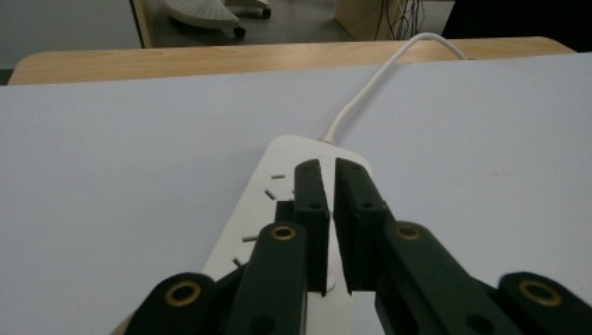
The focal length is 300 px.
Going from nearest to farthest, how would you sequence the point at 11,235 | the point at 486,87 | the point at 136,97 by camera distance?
the point at 11,235 < the point at 136,97 < the point at 486,87

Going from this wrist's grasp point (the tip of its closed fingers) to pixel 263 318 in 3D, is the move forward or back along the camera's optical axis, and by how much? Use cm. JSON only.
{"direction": "back", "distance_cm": 6.6}

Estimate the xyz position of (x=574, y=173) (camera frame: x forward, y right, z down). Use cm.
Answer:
(27.0, 25.0, 0.5)

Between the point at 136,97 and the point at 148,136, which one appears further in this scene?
the point at 136,97

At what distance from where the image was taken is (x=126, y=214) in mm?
178

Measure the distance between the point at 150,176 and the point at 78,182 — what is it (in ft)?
0.136

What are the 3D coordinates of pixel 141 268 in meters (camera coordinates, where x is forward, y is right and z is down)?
(0.159, -0.081, 0.053)

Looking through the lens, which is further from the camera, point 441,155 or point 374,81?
point 374,81

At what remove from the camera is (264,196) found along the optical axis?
0.164 m

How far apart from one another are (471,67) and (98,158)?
418mm

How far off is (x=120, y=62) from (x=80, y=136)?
141 millimetres

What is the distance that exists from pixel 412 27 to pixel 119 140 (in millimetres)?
1677

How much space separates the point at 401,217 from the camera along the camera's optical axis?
0.209m

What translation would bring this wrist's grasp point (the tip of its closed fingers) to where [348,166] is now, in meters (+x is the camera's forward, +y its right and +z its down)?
(-0.017, 0.007, -0.008)

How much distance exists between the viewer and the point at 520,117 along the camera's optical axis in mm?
321

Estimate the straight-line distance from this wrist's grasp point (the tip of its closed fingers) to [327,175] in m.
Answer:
0.068

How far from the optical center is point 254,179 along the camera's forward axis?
171mm

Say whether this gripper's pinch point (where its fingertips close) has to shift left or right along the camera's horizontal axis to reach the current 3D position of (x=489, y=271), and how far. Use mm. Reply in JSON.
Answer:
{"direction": "right", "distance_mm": 112}

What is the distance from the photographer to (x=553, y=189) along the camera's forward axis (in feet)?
0.827

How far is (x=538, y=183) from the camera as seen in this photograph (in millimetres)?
254

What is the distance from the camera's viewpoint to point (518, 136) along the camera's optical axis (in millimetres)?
298

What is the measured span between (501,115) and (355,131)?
0.581 ft

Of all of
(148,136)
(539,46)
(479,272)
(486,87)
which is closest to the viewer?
(479,272)

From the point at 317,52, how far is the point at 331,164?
0.251 metres

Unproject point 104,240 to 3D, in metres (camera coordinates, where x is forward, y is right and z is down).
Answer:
(0.166, -0.106, 0.040)

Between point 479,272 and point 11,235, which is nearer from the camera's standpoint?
point 11,235

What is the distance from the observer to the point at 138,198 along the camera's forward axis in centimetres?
18.7
